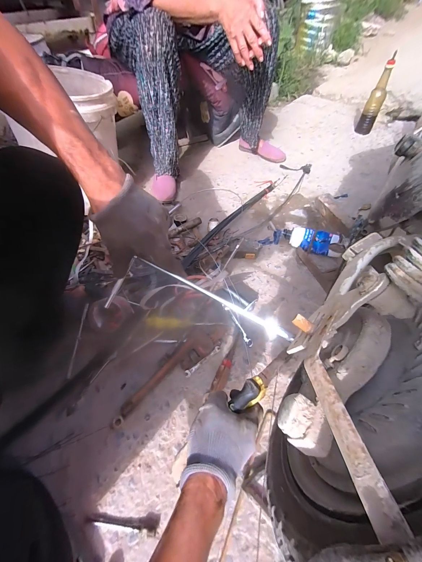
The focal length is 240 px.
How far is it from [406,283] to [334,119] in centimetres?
168.1

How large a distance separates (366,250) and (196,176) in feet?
2.98

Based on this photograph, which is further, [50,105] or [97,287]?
[97,287]

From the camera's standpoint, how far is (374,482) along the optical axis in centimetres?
13.0

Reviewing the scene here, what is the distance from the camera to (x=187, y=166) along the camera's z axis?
1124 millimetres

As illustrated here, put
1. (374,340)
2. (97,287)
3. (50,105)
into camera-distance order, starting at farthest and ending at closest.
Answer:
(97,287)
(50,105)
(374,340)

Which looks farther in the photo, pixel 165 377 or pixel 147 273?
pixel 147 273

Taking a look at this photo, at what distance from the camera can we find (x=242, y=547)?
387 millimetres

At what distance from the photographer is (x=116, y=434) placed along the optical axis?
1.604 ft

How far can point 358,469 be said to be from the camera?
0.14 metres

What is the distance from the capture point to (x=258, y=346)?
1.912ft

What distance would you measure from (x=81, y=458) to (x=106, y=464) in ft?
0.17

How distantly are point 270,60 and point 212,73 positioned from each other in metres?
0.25

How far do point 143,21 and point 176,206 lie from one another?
19.33 inches

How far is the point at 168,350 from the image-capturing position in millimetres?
574

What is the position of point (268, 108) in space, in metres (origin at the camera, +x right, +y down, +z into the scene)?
(0.381, -1.136, 1.565)

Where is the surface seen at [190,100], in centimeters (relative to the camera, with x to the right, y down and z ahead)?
(-9.9, -89.1, 117.4)

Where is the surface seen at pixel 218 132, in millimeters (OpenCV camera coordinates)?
(38, -718, 1153)

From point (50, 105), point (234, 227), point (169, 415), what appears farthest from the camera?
point (234, 227)

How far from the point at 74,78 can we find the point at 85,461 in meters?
1.10

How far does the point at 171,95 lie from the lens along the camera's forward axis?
748 mm

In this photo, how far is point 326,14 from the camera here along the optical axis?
186.5cm

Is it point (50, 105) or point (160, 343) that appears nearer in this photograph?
point (50, 105)
